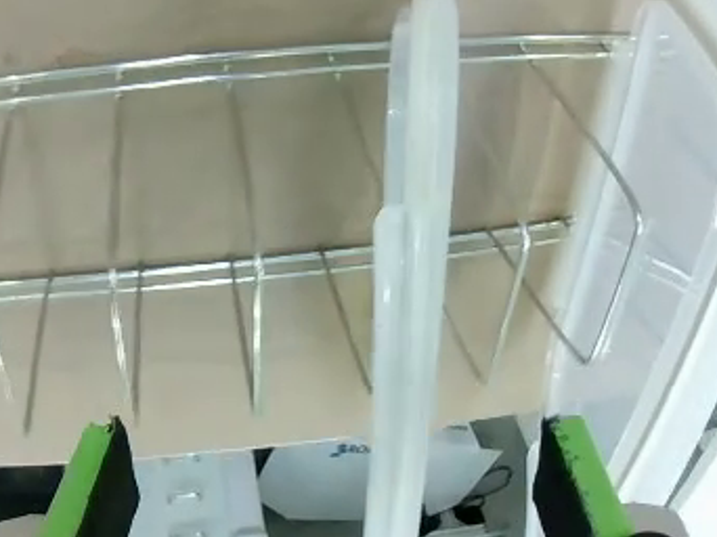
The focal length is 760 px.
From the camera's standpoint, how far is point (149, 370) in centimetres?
33.9

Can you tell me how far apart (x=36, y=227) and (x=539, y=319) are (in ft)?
0.791

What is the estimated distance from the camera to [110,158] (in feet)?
0.876

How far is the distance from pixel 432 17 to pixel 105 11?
0.450 ft

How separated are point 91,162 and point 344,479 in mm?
1573

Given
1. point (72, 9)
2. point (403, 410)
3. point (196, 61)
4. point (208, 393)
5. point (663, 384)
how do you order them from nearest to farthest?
point (403, 410) < point (663, 384) < point (72, 9) < point (196, 61) < point (208, 393)

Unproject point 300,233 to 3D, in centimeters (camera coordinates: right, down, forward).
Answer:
(-2.3, -1.4, 30.9)

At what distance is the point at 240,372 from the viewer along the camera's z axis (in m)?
0.352

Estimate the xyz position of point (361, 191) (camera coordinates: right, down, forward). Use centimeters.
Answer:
(0.1, -3.0, 30.2)

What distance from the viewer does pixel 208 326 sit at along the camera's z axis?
1.078 ft

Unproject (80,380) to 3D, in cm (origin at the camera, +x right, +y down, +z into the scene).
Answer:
(-12.7, 5.4, 33.4)

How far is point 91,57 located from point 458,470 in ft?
5.811

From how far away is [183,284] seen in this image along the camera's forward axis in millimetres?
311

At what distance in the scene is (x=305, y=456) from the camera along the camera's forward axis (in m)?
1.665

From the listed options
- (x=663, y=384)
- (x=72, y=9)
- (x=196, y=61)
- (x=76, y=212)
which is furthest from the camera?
(x=76, y=212)

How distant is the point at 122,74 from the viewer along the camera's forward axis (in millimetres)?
248

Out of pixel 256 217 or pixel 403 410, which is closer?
pixel 403 410

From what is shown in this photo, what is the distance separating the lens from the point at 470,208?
0.320 meters

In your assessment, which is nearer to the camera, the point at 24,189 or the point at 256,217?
the point at 24,189

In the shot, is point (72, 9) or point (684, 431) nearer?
point (684, 431)

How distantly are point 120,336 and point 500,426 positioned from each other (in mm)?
1640

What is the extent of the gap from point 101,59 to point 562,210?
207 millimetres

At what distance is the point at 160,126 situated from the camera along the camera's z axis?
264mm
